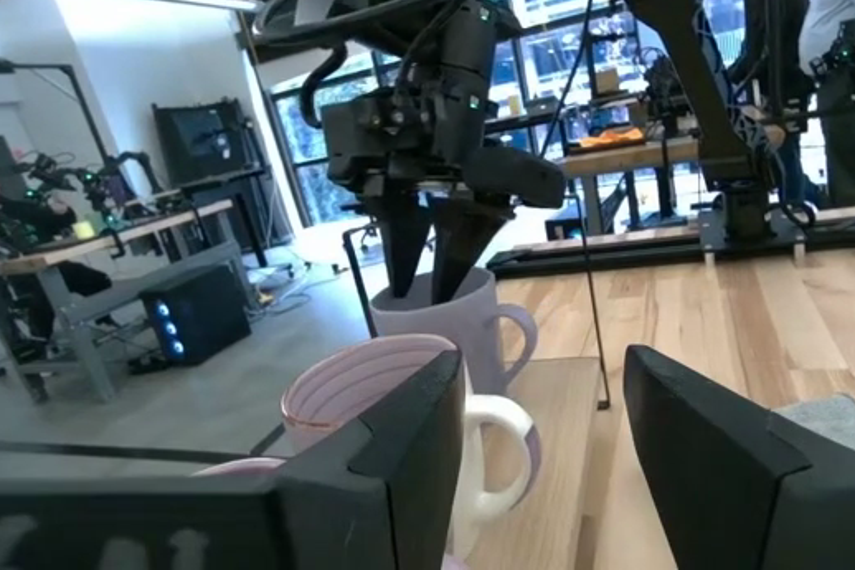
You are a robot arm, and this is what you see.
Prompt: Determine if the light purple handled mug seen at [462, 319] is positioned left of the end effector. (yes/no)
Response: yes

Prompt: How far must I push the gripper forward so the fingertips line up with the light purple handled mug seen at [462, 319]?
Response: Close to 0.21 m.

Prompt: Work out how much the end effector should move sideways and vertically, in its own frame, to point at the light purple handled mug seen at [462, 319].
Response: Move the gripper 0.03 m left and 0.08 m down.

